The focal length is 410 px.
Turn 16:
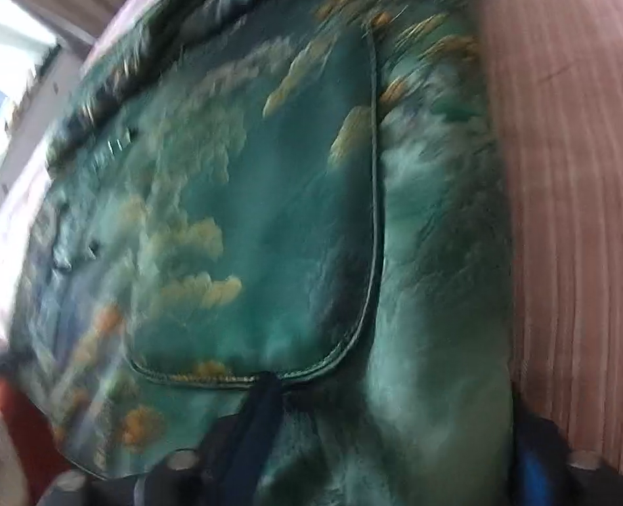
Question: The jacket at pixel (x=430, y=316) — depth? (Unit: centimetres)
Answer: 8.5 centimetres

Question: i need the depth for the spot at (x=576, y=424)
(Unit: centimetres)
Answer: 7.7 centimetres

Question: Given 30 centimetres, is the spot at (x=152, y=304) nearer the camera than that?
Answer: yes

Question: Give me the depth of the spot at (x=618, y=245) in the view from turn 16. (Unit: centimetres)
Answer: 8.5 centimetres

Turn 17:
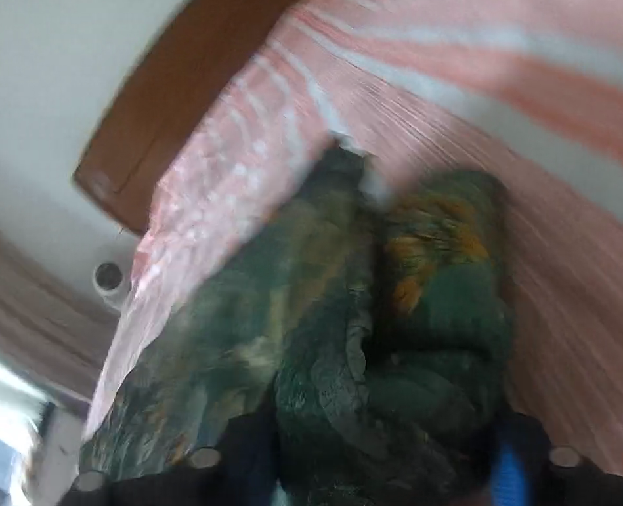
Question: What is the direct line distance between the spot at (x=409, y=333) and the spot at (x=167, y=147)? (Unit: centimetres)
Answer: 184.1 centimetres

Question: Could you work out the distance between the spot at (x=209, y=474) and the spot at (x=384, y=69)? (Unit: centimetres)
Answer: 53.8 centimetres

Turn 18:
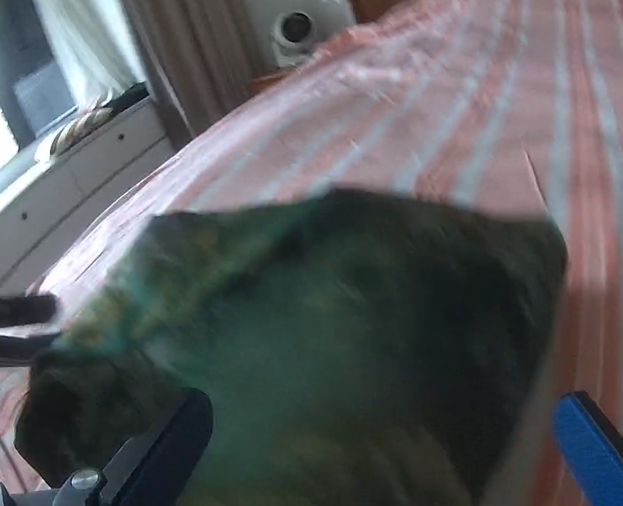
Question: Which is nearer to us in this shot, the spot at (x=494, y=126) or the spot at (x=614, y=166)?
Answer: the spot at (x=614, y=166)

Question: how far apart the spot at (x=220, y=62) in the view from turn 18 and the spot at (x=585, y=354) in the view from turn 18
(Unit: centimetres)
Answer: 228.1 centimetres

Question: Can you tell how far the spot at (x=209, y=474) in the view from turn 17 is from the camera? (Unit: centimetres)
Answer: 7.4 centimetres

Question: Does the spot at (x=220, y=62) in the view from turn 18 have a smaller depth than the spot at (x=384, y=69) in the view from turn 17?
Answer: no

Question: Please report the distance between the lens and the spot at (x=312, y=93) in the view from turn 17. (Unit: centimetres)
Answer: 81.2 centimetres

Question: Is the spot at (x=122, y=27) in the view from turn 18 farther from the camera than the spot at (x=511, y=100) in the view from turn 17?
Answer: yes

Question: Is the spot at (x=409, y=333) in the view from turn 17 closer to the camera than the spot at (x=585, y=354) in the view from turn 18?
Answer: yes

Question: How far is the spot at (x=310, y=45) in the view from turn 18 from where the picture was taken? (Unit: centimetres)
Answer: 188.1 centimetres

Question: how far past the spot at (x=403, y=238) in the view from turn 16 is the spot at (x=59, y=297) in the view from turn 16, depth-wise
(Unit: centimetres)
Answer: 16.6 centimetres

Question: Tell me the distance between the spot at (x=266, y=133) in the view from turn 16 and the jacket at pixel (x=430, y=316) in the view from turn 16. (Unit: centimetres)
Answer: 9.7 centimetres

